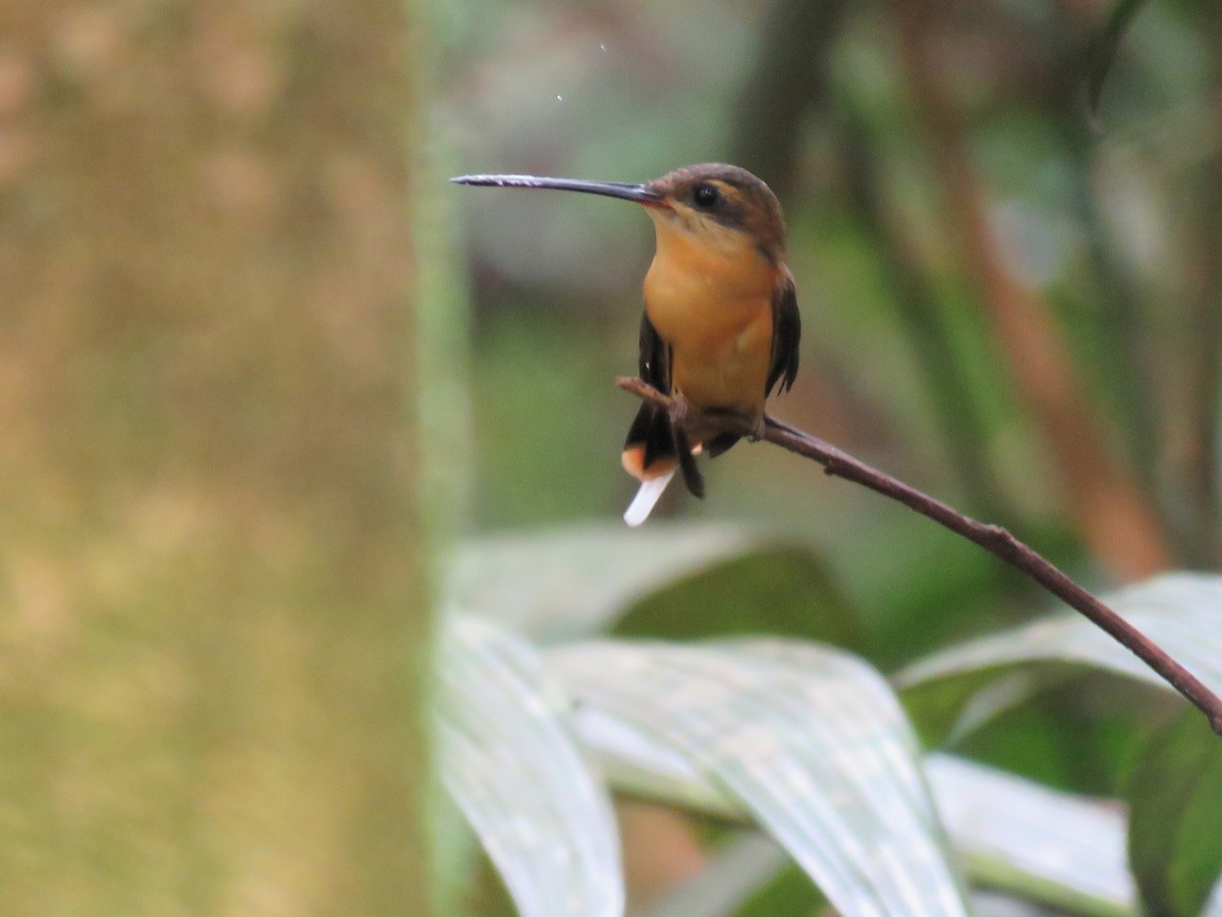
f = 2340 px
In camera coordinates, the hummingbird at (x=701, y=314) has a depth of 325 mm.
In camera coordinates, pixel (x=219, y=672) has a depth of 247 mm.
In camera coordinates, pixel (x=112, y=453) has a depth of 247 mm.
In camera coordinates, pixel (x=46, y=366) has a depth of 245 mm.
In camera coordinates, pixel (x=112, y=634) has a depth of 247 mm.
As the crow flies, the hummingbird at (x=701, y=314) to pixel (x=46, y=366) is 108 mm.
A straight line from pixel (x=219, y=672) to pixel (x=112, y=634) would be 12 mm long.
